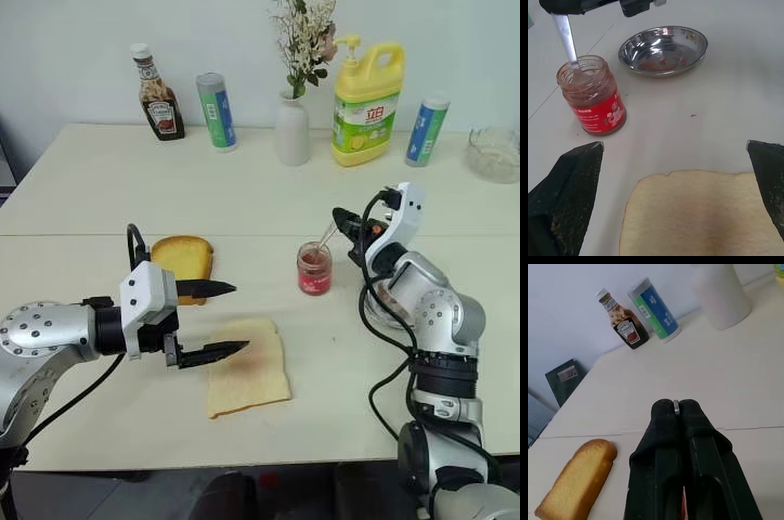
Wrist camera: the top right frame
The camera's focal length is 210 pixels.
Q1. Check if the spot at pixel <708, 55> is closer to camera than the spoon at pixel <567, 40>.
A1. no

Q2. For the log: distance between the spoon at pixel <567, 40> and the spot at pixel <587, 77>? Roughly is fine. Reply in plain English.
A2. Straight line: 4 cm.

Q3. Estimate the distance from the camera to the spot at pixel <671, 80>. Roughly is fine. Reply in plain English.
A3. Estimated at 31 cm.

